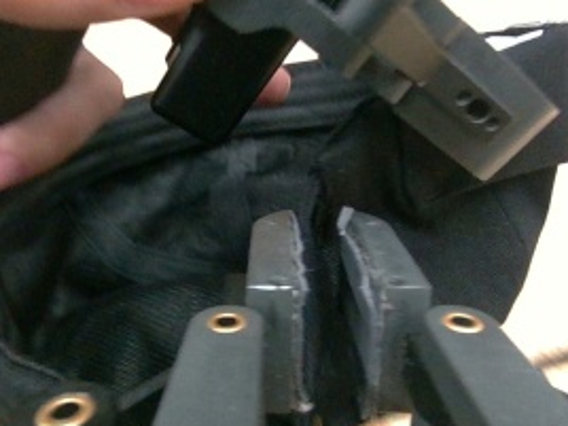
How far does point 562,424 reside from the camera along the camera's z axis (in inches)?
1.90

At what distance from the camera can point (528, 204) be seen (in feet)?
0.439

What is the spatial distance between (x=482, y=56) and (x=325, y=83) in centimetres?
10.3

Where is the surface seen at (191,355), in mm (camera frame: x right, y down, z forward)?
(-12, 19, 61)

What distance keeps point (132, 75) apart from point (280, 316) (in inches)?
10.43

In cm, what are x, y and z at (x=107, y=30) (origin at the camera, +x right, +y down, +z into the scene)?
(-13.0, -13.4, 33.9)

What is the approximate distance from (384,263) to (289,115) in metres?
0.121

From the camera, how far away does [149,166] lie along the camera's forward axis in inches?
7.17

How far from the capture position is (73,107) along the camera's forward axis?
11.3 centimetres

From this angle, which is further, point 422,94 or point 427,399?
point 422,94

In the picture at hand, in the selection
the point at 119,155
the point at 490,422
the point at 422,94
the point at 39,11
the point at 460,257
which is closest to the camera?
the point at 490,422

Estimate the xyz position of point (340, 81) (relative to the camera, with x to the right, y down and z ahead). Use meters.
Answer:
(0.023, -0.054, 0.191)

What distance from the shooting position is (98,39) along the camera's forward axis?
1.093ft

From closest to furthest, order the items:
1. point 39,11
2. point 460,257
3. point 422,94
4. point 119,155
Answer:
point 39,11, point 422,94, point 460,257, point 119,155

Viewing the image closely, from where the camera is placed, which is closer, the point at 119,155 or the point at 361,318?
the point at 361,318

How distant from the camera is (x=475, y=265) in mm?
134

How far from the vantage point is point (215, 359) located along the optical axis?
61 mm

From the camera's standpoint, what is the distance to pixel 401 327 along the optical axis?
74mm

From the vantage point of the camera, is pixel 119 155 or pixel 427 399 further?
pixel 119 155

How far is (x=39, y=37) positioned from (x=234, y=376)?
84 mm

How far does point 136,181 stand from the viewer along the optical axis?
0.595 feet

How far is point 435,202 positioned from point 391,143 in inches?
0.72
